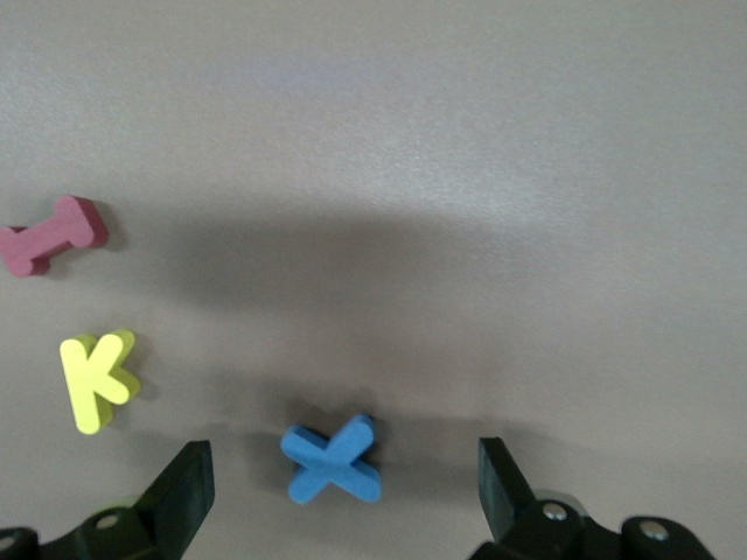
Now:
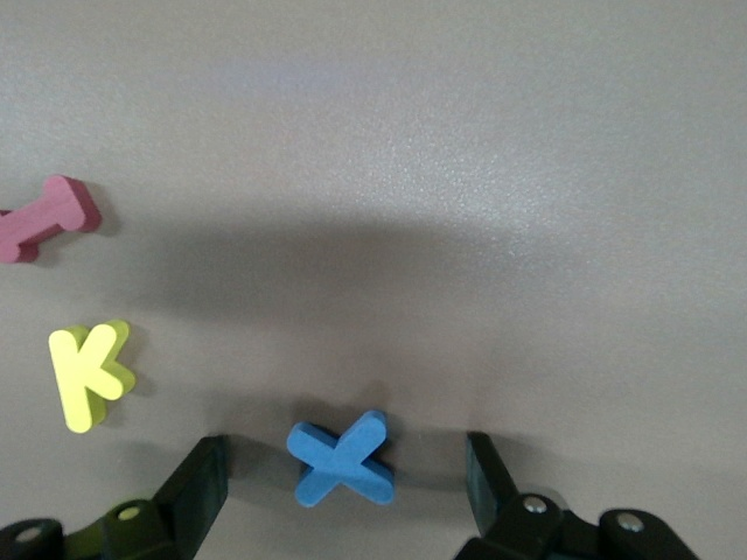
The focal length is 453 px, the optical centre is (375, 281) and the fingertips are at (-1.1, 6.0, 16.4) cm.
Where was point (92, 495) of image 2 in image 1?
[100, 491]
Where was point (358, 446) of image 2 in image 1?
[347, 448]
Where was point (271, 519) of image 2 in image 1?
[266, 515]
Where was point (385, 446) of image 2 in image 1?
[373, 448]
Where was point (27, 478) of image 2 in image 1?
[40, 476]
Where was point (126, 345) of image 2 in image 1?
[132, 353]
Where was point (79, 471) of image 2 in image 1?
[88, 470]
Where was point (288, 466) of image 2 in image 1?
[282, 465]
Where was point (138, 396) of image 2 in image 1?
[143, 400]
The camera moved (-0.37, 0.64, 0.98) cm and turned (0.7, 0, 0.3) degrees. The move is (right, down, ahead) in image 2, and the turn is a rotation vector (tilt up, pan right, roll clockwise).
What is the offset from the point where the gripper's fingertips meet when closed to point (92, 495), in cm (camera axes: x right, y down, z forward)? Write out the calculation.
Same point in image 1: (100, 491)
Lens distortion: small
With the camera's turn undone = (100, 491) rotated by (-0.7, 0, -0.3) degrees = (100, 499)
Shift in x = 100 - 92 = 8 px, too small to triangulate
Depth by eye ≈ 15.0 cm
Right of the camera ≈ -9.5 cm
Down from the camera ≈ 7.2 cm
From the fingertips = (right, down, depth) - fingertips = (-9.5, 7.2, 15.0) - (-1.1, 6.0, 16.4) = (-8.4, 1.2, -1.4) cm
Between the fingers? no
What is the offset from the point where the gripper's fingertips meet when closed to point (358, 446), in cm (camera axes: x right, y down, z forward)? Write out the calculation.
Same point in image 1: (347, 448)
Lens distortion: small
With the camera's turn undone = (347, 448) rotated by (-0.7, 0, -0.3) degrees = (348, 454)
Shift in x = 348 - 358 = -10 px
Pixels from centre = 348 - 375 = -27 px
Depth = (focal length · move right - pixels from centre · move ahead) / shift = (453 · (-0.37) - (-27) · 0.98) / (-10) = (-167.61 - (-26.46)) / (-10) = -141.15 / (-10) = 14.1 cm
Right of the camera = (x - centre x) · depth / focal length = (358 - 375) · 14.1 / 453 = -0.5 cm
Down from the camera = (y - centre y) · depth / focal length = (446 - 281) · 14.1 / 453 = 5.1 cm
From the fingertips = (right, down, depth) - fingertips = (-0.5, 5.1, 14.1) - (-1.1, 6.0, 16.4) = (0.6, -0.9, -2.3) cm
Between the fingers? maybe
